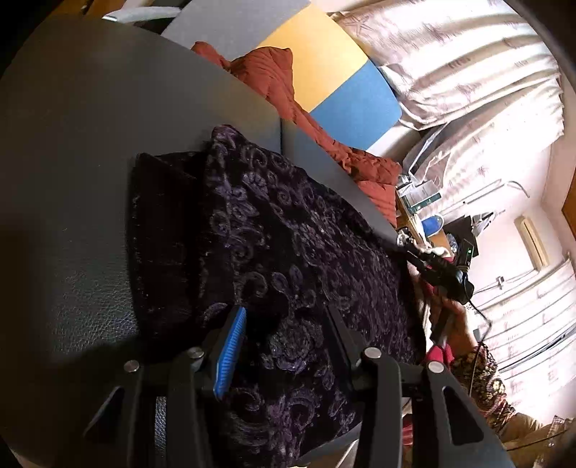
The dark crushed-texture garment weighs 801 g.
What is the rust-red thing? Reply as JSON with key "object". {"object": "crumpled cloth"}
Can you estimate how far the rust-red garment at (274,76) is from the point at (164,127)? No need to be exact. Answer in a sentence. A string stretched from the point at (164,127) to the rust-red garment at (274,76) would measure 21 inches.
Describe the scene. A dark, crushed-texture garment is spread out on a dark surface, with a rust-red cloth beyond it. A person's arm and a hand-held device are at the right, near pale draped fabric. Two black gripper fingers with blue strips reach in from the bottom.
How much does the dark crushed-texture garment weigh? It weighs 801 g.
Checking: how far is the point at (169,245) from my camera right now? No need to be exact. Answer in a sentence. The point at (169,245) is at a depth of 5 inches.
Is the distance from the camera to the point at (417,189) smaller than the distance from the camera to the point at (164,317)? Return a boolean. false
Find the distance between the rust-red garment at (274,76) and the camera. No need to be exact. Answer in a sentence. The rust-red garment at (274,76) appears at a camera distance of 20 inches.
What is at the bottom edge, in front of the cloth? Black gripper fingers with blue strips
